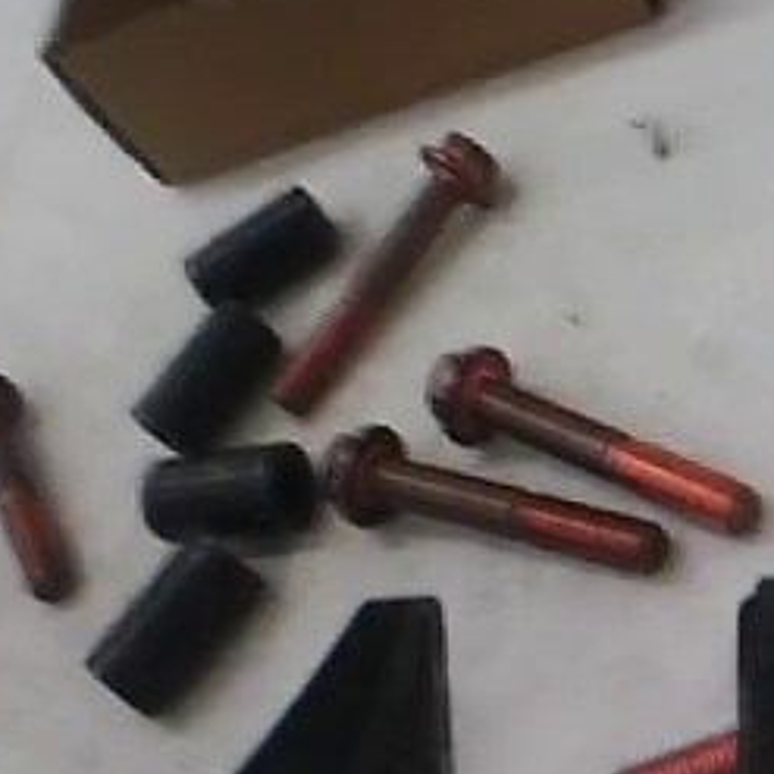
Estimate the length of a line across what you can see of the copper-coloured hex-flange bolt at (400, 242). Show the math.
True size: about 7.1 cm
Edges: (273, 387), (482, 149)
Size in the image = sqrt((482 - 273)^2 + (387 - 149)^2) = 317 px
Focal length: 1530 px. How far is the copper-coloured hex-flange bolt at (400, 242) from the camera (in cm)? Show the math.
Distance = focal length * true size / size in the image = 1530 * 7.1 / 317 = 34.3 cm
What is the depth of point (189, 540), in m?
0.314
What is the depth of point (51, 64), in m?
0.381
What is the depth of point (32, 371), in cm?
39.1
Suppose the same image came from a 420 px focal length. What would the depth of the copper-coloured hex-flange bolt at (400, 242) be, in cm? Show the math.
Distance = focal length * true size / size in the image = 420 * 7.1 / 317 = 9.4 cm
